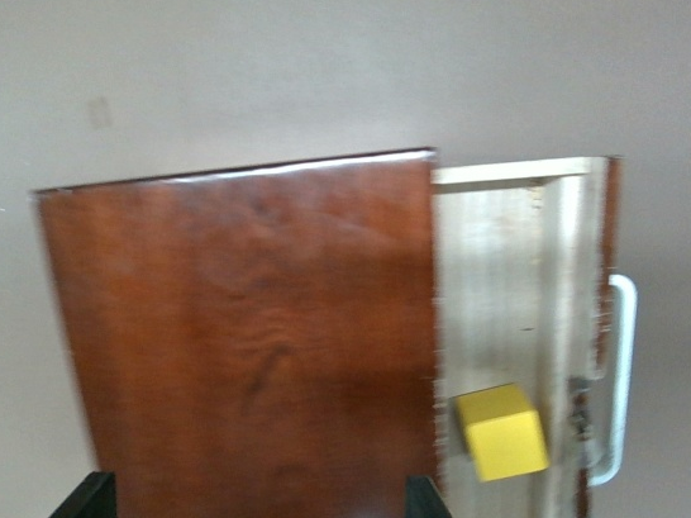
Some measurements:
Q: From this view, does the yellow block at x=500, y=422 appear narrower than 7.6 centimetres? Write 1 for yes and 0 for no.
A: 1
Q: To reach the handle at x=622, y=283 in this image, which way should the yellow block at x=500, y=422 go vertically?
A: up
Q: Taking the yellow block at x=500, y=422 as the fixed target, in which direction, right or left, must the handle at x=622, y=283 travel within the frame?
A: left
